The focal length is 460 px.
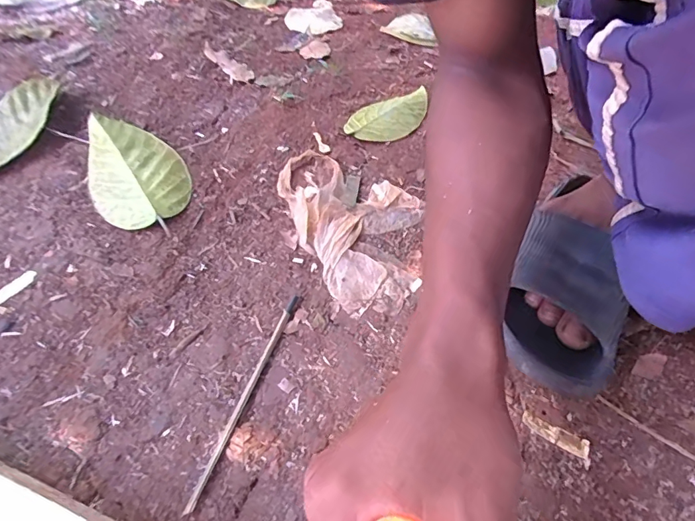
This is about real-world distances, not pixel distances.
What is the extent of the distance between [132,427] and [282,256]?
201mm

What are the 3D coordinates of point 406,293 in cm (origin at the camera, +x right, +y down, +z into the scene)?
(5.6, 3.1, 43.2)

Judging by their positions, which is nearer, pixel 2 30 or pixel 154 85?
pixel 154 85

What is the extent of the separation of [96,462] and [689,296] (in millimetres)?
438

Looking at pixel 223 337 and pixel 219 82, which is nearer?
pixel 223 337

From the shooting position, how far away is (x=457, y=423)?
0.180 meters

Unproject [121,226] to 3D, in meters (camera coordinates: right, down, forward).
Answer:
(-0.243, -0.037, 0.497)

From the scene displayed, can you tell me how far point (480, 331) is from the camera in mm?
212

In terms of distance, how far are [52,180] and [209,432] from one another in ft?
1.218

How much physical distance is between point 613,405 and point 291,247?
0.320 metres

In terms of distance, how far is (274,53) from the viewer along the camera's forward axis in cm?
76.5

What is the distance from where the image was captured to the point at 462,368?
20.0cm

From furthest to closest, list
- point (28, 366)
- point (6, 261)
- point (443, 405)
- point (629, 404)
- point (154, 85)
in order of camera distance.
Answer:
point (154, 85)
point (6, 261)
point (28, 366)
point (629, 404)
point (443, 405)

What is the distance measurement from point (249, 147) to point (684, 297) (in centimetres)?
46.2

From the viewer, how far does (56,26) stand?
32.28 inches

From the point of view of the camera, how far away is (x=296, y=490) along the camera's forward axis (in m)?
0.355

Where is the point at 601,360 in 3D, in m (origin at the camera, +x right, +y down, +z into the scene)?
(0.195, 0.076, 0.354)

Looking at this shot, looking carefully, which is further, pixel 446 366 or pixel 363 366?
pixel 363 366

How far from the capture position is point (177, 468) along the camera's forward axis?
368 mm

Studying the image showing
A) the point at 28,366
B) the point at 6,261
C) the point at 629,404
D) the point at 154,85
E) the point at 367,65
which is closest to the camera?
the point at 629,404

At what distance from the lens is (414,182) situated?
0.523m

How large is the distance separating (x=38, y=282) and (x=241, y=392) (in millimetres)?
248

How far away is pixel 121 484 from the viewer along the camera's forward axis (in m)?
0.365
